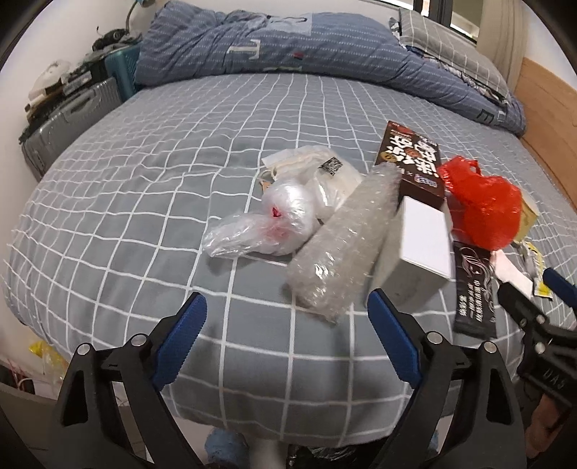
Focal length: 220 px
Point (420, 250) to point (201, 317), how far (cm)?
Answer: 13.7
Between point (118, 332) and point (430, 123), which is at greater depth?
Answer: point (430, 123)
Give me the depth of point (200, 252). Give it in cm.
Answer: 19.2
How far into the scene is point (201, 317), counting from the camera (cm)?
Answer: 10.9
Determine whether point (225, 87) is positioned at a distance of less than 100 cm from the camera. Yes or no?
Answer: Yes.
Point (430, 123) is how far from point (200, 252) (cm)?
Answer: 67.1
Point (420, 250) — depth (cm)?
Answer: 12.4
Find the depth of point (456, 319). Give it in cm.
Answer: 15.2
